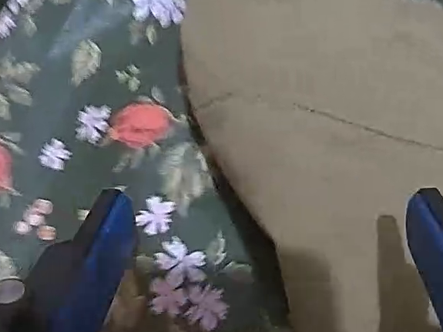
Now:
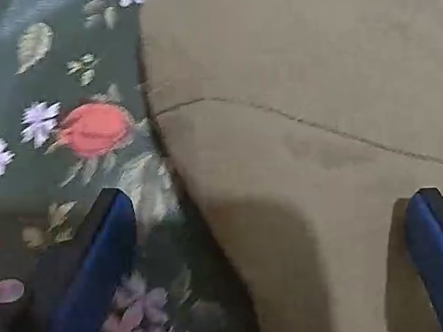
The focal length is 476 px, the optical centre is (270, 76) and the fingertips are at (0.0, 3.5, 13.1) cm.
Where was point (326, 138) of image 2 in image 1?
[342, 130]
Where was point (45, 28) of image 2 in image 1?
[94, 45]
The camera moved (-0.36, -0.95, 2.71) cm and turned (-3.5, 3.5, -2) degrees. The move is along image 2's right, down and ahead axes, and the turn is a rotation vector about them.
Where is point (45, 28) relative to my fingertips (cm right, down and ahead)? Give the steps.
Same point in image 1: (94, 45)
Lens distortion: too large to triangulate
Estimated depth ≈ 15.3 cm
Right of the camera ≈ -7.9 cm
Down from the camera ≈ -1.7 cm
Offset = (right, down, depth) − fingertips = (-7.9, -1.7, 15.3) − (0.0, 3.5, 13.1) = (-7.9, -5.2, 2.2) cm
Would the fingertips close on that exact spot? no
